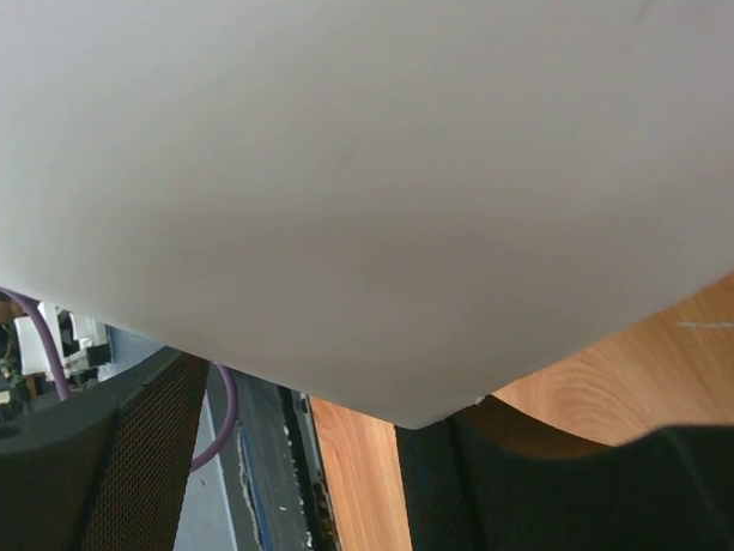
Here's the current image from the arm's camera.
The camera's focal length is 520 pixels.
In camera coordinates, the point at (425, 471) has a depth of 3.9 inches.
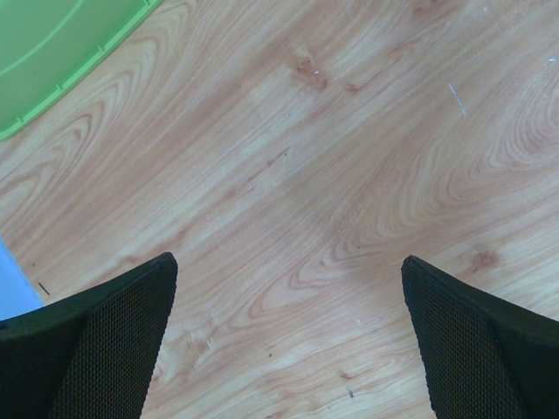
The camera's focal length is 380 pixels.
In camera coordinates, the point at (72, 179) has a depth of 12.9 inches.
